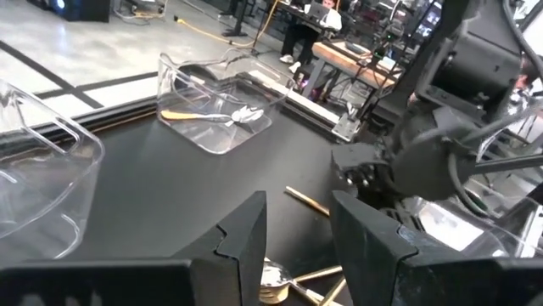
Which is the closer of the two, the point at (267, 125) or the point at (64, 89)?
The point at (267, 125).
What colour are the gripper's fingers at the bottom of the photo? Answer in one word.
Black
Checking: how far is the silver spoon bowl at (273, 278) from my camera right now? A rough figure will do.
30 centimeters.
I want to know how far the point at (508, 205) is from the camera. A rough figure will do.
59 centimeters.
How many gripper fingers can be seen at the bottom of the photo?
Two fingers
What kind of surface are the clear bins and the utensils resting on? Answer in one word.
Table
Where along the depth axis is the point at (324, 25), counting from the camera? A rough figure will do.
367 centimeters.
